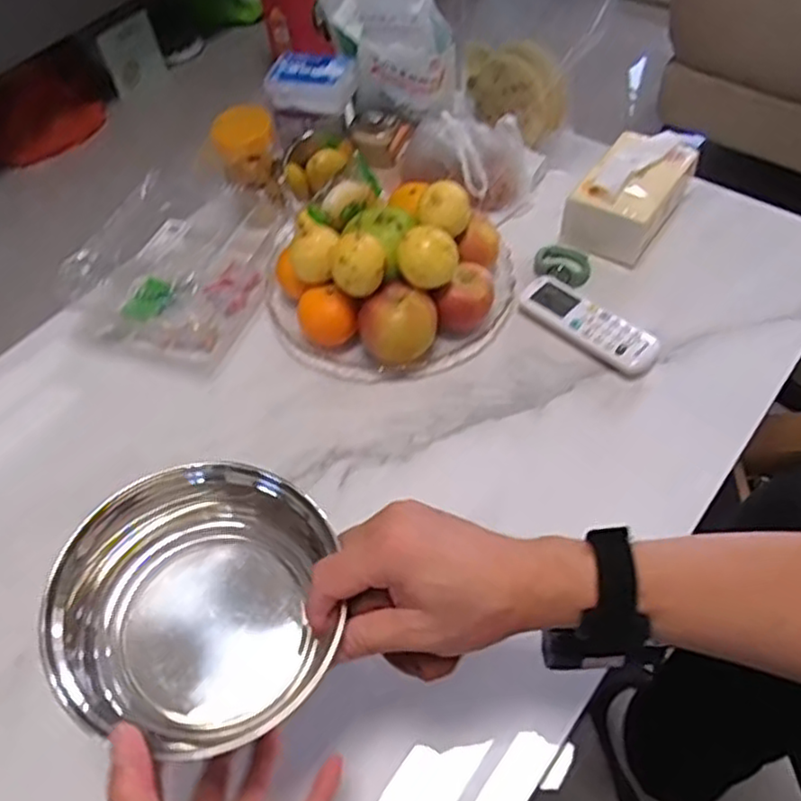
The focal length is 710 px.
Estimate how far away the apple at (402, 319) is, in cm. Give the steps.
Edge pixels: (397, 281), (397, 366)
Real size across the view ≈ 8.0 cm
Size in pixels = 366 - 281 = 85 px
Distance = focal length * real size / size in pixels = 710 * 8.0 / 85 = 66.8 cm
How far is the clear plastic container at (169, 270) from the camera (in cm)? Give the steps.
Edge pixels: (63, 261), (254, 311)
Real size across the view ≈ 20.5 cm
Size in pixels = sqrt((254 - 63)^2 + (311 - 261)^2) = 197 px
Distance = focal length * real size / size in pixels = 710 * 20.5 / 197 = 73.9 cm
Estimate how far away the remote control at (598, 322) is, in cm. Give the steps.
Edge pixels: (525, 288), (653, 364)
Real size across the view ≈ 14.4 cm
Size in pixels = sqrt((653 - 525)^2 + (364 - 288)^2) = 149 px
Distance = focal length * real size / size in pixels = 710 * 14.4 / 149 = 68.6 cm
